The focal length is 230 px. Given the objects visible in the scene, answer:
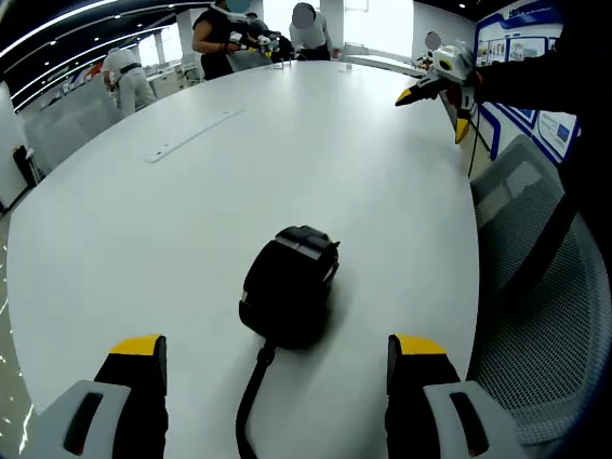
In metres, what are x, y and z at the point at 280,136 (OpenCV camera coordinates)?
(-0.050, -0.194, 0.446)

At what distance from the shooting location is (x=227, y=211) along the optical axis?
29.3cm

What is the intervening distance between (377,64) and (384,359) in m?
3.645

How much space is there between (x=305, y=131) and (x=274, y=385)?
0.467 m

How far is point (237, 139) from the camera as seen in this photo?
0.440m

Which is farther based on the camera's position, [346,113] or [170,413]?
[346,113]

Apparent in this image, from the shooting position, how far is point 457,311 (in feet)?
0.666

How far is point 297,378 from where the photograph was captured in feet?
0.533

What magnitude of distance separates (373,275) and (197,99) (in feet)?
2.949

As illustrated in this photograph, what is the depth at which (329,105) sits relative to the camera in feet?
2.015

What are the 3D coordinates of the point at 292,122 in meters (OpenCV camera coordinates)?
(-0.028, -0.257, 0.505)

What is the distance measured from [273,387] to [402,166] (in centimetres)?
39.4

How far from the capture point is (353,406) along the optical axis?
147 mm

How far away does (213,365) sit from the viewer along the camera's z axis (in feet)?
0.536

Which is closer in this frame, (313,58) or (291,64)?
(291,64)

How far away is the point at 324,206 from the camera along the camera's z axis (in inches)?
11.91

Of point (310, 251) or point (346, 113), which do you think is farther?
point (346, 113)

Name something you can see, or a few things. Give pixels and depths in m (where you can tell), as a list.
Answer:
- grey mesh chair (534, 296)
- thin black strap (243, 414): 0.133 m
